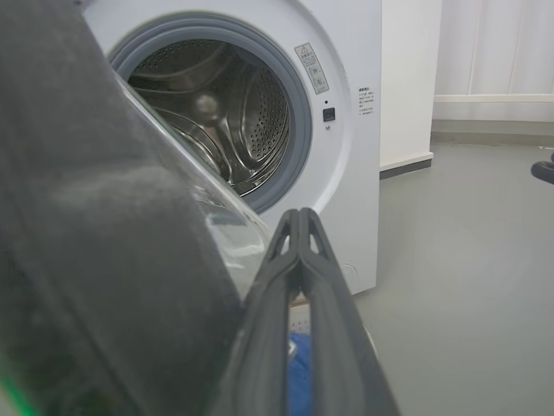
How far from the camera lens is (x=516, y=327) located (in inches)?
22.72

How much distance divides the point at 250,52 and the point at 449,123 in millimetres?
1644

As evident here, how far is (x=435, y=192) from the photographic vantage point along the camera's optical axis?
1.110 m

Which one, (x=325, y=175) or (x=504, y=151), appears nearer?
(x=325, y=175)

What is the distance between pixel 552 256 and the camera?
720 millimetres

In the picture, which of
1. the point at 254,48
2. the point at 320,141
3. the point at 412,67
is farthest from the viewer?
the point at 412,67

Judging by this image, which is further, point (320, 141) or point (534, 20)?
point (534, 20)

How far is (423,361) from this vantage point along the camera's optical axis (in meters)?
0.564

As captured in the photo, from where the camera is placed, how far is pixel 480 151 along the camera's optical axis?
1.385m

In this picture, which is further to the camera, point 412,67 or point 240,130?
point 412,67

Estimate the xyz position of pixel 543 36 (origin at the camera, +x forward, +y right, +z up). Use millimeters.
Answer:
(1219, 1325, 860)

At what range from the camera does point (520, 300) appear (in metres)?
0.631

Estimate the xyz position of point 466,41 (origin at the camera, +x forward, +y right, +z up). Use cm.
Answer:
(141.8, 103.8, 91.9)

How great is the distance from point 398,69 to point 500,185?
638 mm

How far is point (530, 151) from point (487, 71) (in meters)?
0.516

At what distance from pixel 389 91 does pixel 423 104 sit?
19.2 cm

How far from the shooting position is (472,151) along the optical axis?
1.401 metres

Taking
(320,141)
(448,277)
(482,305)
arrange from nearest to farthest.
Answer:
(320,141) < (482,305) < (448,277)

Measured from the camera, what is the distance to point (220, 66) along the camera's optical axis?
75.7 cm

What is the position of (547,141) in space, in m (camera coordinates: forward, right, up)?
(1.290, 1.388, 0.339)

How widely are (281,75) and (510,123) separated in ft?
5.632

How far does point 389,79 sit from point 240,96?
0.646 m

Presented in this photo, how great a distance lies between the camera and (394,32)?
99.8 centimetres
